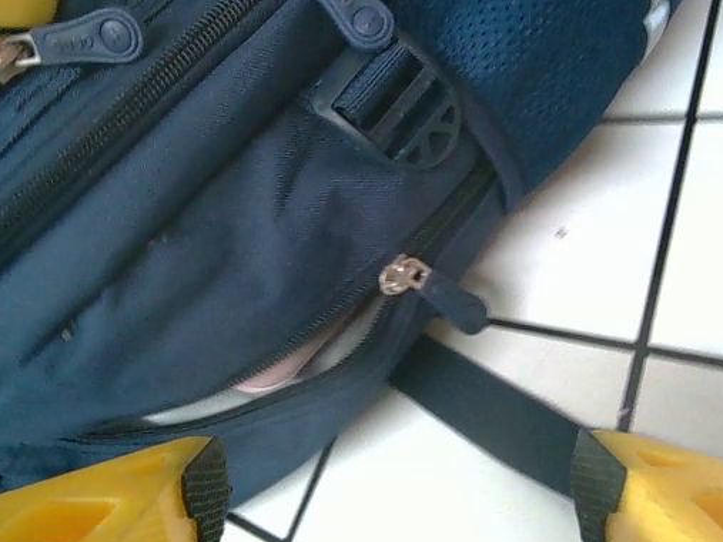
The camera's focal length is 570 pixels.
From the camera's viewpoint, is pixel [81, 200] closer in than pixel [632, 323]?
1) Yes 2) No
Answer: 1) Yes
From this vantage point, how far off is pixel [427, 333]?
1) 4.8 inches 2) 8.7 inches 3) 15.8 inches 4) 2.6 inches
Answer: 2) 8.7 inches
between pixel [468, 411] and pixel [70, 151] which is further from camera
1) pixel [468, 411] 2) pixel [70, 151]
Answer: 1) pixel [468, 411]
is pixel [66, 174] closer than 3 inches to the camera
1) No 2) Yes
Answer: 1) No
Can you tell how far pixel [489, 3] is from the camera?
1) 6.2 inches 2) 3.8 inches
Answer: 1) 6.2 inches
